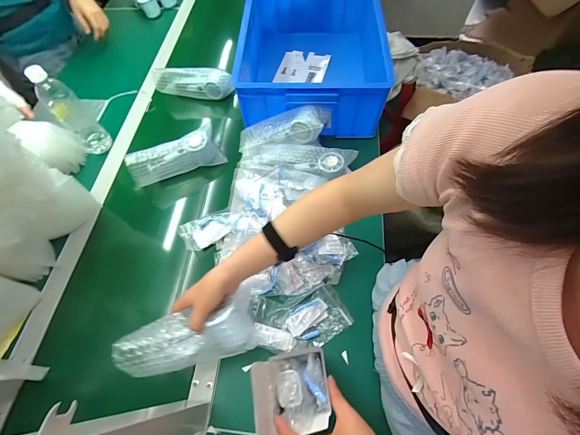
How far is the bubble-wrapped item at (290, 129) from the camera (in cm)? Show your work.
Opposite edges: (240, 133), (329, 122)
True size ≈ 20.5 cm
Apparent size = √((329 - 240)² + (133 - 122)²) = 90 px
Focal length ≈ 300 px
Depth = focal length × true size / apparent size = 300 × 20.5 / 90 = 68.3 cm
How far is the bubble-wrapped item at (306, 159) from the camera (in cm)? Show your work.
Opposite edges: (242, 154), (349, 165)
True size ≈ 24.5 cm
Apparent size = √((349 - 242)² + (165 - 154)²) = 108 px
Depth = focal length × true size / apparent size = 300 × 24.5 / 108 = 68.1 cm
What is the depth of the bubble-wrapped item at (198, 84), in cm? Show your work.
Opposite edges: (155, 86), (233, 87)
True size ≈ 21.8 cm
Apparent size = √((233 - 155)² + (87 - 86)²) = 78 px
Depth = focal length × true size / apparent size = 300 × 21.8 / 78 = 83.8 cm
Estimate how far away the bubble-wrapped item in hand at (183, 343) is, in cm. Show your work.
Opposite edges: (115, 367), (251, 315)
True size ≈ 21.5 cm
Apparent size = √((251 - 115)² + (367 - 315)²) = 146 px
Depth = focal length × true size / apparent size = 300 × 21.5 / 146 = 44.2 cm
